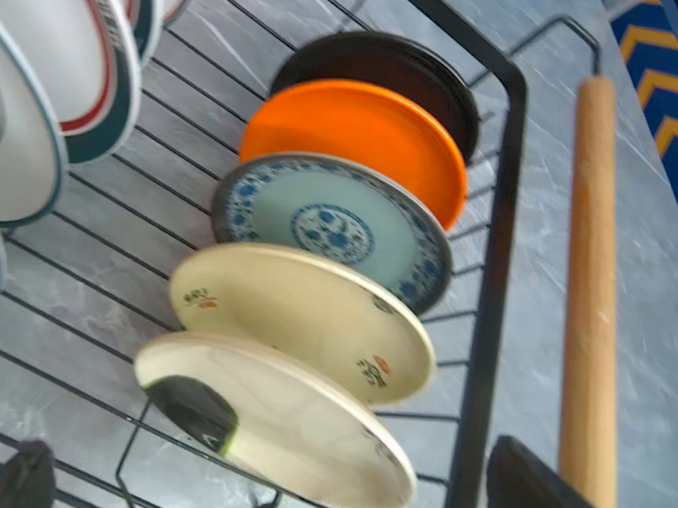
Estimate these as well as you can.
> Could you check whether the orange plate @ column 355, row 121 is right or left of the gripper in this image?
Right
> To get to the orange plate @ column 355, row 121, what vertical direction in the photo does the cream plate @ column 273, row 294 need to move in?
Up
